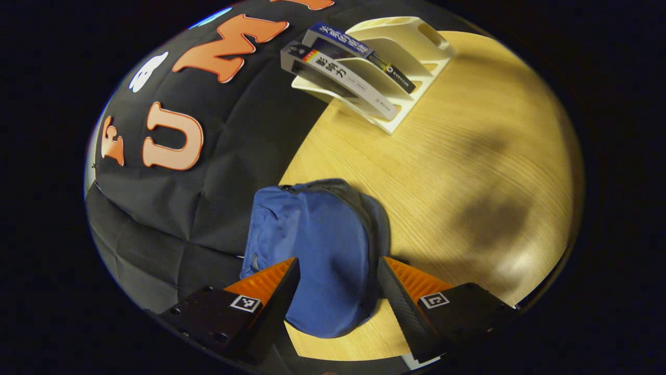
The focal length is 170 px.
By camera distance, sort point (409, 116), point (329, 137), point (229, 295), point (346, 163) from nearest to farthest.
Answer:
point (229, 295)
point (409, 116)
point (346, 163)
point (329, 137)

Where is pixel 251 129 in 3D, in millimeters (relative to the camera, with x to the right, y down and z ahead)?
(-307, -261, 544)

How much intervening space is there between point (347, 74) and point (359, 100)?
61 millimetres

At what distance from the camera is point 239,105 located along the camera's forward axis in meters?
0.453

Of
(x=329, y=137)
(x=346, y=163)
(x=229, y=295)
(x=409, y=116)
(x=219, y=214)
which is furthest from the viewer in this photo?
(x=219, y=214)

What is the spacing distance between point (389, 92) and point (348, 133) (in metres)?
0.178

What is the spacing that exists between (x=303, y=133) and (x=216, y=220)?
61.8 centimetres

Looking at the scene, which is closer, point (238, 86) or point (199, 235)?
point (238, 86)

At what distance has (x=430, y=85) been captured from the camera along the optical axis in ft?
0.663

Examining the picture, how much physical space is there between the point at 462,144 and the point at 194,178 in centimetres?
86.1

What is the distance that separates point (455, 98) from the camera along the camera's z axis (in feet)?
0.538

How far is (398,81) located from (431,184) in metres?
0.210

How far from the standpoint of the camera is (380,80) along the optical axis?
0.207 metres

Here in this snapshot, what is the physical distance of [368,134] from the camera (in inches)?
12.70

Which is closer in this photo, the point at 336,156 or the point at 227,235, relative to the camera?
the point at 336,156

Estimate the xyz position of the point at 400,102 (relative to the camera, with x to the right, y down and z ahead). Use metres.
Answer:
(0.122, -0.177, 0.240)

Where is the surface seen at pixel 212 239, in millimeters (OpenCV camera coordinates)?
(-589, 276, 628)

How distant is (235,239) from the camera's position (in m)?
0.693

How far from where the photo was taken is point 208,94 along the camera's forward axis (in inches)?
14.07

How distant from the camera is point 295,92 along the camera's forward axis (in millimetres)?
515

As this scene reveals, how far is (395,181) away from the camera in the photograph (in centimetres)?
22.6

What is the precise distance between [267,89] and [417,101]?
50.5 centimetres

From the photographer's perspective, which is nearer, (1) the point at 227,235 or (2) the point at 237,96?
(2) the point at 237,96
